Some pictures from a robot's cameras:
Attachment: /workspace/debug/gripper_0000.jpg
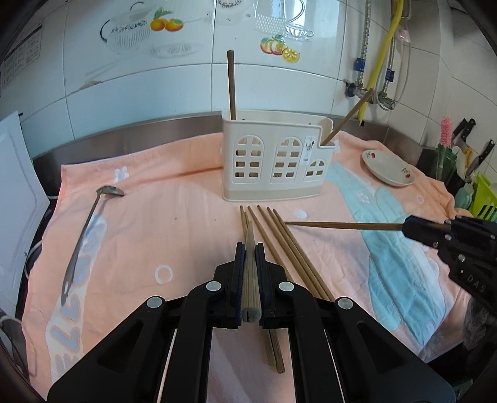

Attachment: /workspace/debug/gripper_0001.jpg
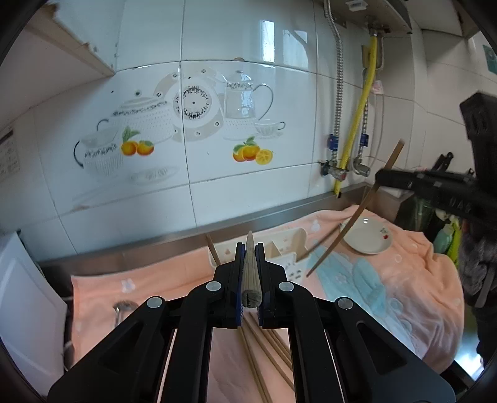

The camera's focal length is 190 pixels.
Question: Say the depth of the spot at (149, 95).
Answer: 26.8 cm

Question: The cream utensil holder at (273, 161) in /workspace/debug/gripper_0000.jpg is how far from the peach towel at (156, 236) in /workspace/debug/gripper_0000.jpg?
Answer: 21.0 cm

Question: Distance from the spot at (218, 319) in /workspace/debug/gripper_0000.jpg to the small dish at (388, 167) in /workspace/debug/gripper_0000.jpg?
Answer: 61.9 cm

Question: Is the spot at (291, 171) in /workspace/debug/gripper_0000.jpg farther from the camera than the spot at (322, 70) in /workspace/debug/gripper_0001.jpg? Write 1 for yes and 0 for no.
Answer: 0

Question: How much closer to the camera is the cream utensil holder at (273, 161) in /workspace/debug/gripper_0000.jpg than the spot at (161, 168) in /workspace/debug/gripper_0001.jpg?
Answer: 5.2 cm

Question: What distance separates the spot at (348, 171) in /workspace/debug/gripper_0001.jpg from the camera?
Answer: 60.1 cm

